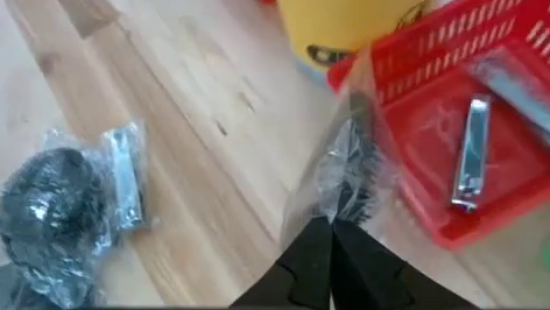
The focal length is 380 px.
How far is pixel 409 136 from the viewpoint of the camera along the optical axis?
0.786 ft

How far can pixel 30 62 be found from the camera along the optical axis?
13.44 inches

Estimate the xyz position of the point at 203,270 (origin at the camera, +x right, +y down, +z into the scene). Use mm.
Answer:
(-45, 73, 237)

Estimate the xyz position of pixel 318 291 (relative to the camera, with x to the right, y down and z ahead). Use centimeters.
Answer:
(0.7, 2.3, 6.3)

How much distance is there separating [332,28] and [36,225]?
22.1cm

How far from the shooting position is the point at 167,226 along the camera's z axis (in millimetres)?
254

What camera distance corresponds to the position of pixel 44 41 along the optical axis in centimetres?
34.8

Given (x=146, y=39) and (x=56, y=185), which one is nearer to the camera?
(x=56, y=185)

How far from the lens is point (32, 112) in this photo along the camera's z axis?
31.8cm

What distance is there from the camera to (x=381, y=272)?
2.74 inches

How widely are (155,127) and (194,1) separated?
120 millimetres

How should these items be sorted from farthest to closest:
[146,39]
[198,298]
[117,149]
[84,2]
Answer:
[84,2] → [146,39] → [117,149] → [198,298]

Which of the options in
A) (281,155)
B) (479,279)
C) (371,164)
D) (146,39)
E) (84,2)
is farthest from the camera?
(84,2)

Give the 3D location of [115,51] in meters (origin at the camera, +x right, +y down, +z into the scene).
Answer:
(-0.133, -0.086, 0.325)

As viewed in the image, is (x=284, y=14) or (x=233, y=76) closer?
(x=284, y=14)

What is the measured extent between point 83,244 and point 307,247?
21.4 cm

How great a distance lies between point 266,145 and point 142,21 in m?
0.167

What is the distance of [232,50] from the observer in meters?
0.300

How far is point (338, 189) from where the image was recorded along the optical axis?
116mm

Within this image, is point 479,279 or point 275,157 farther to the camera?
point 275,157

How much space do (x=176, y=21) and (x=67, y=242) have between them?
7.58 inches

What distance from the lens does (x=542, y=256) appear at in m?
0.199

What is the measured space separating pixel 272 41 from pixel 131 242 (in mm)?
179
